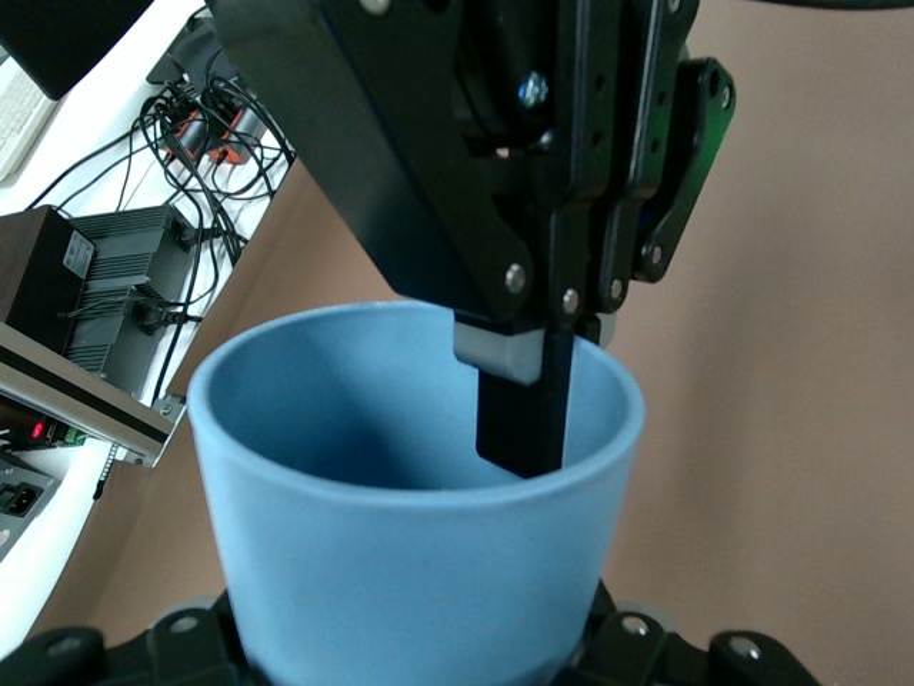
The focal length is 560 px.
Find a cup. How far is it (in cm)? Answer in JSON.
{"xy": [389, 558], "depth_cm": 7.7}
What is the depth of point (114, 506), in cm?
53.4
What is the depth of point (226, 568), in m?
0.10
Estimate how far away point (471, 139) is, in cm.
10.1
